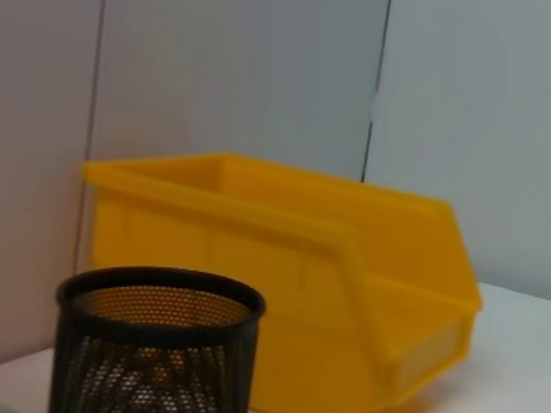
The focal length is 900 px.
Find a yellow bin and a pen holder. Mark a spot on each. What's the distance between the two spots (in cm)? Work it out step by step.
Yellow bin: pixel (314, 288), depth ≈ 48.7 cm
Pen holder: pixel (150, 400), depth ≈ 34.4 cm
Gap in the image plane ≈ 5.2 cm
Depth gap = 48.7 - 34.4 = 14.3 cm
Distance = √(gap in the image plane² + depth gap²) = √(5.2² + 14.3²) = 15.2 cm
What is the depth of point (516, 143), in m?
0.898
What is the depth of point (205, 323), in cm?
41.5
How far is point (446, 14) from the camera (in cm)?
91.5
